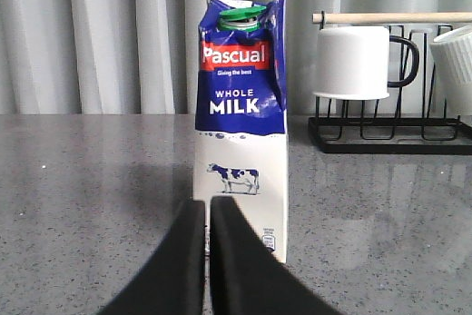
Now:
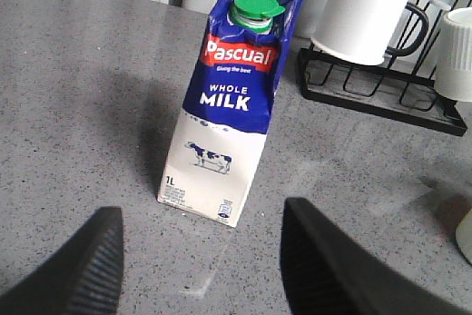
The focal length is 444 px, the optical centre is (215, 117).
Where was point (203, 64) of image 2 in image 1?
[204, 71]
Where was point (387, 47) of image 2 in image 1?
[387, 82]
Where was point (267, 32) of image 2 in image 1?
[256, 29]
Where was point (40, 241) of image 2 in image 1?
[72, 308]
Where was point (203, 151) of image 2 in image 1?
[227, 170]
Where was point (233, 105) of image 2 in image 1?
[244, 110]
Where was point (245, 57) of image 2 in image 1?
[242, 59]
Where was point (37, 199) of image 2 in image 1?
[65, 272]
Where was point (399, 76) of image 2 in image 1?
[413, 122]
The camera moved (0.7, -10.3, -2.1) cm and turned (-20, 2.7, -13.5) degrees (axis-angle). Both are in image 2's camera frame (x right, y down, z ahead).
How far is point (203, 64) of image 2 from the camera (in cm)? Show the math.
Same point in image 1: (204, 71)
Lens distortion: small
Without the rotation = (204, 71) rotated by (20, -2.7, 13.5) degrees = (213, -102)
Shift in y = -102 − 64 = -166 px
Pixels from centre = -102 − 117 = -219 px
Depth = (focal length × move down − pixels from centre × move ahead) ÷ shift = (444 × (-10.3) − (-219) × (-2.1)) ÷ (-166) = (-4573.2 − 459.9) ÷ (-166) = -5033.1 ÷ (-166) = 30.3 cm
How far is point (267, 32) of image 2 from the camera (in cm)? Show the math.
Same point in image 1: (256, 29)
Lens distortion: small
Without the rotation = (256, 29) rotated by (20, -2.7, 13.5) degrees = (281, -137)
Shift in y = -137 − 32 = -169 px
Pixels from centre = -137 − 117 = -254 px
Depth = (focal length × move down − pixels from centre × move ahead) ÷ shift = (444 × (-10.3) − (-254) × (-2.1)) ÷ (-169) = (-4573.2 − 533.4) ÷ (-169) = -5106.6 ÷ (-169) = 30.2 cm
